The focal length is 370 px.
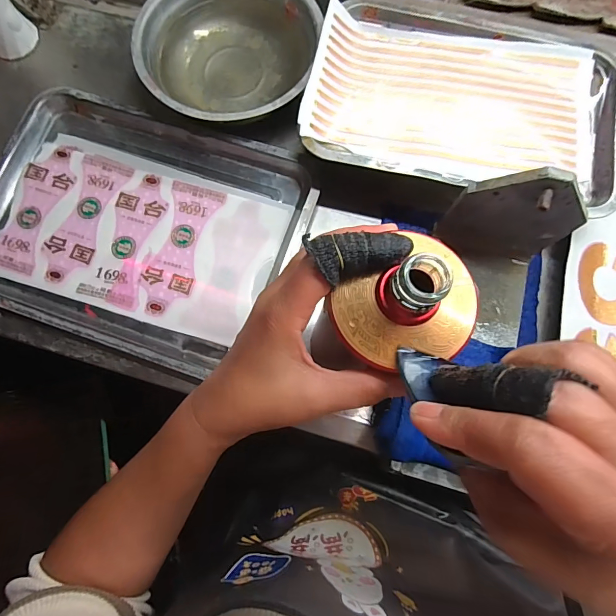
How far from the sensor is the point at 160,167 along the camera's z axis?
0.411 m

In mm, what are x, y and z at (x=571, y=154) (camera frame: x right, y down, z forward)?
(254, -150, 391)

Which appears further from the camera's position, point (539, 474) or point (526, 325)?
point (526, 325)

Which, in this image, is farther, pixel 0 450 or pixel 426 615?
pixel 0 450

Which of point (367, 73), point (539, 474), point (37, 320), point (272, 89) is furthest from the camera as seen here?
point (272, 89)

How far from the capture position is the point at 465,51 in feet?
1.345

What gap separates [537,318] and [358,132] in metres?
0.257

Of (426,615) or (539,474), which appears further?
(426,615)

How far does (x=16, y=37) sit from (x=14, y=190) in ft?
0.654

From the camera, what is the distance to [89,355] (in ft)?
1.170

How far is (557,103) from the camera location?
408mm

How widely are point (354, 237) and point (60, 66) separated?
0.492 metres

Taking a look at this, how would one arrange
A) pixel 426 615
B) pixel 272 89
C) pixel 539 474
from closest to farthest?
pixel 539 474
pixel 426 615
pixel 272 89

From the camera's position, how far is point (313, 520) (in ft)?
1.047

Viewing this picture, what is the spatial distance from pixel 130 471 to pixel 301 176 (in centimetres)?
32.1

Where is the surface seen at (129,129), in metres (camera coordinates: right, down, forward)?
(-0.205, -0.204, 0.414)

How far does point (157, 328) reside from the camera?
14.52 inches

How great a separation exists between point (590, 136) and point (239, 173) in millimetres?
354

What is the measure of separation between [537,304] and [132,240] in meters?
0.428

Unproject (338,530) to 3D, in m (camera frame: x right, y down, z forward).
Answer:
(0.023, 0.181, 0.303)

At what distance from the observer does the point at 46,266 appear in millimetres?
379

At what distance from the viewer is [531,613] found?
218 millimetres

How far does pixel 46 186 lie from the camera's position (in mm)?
400
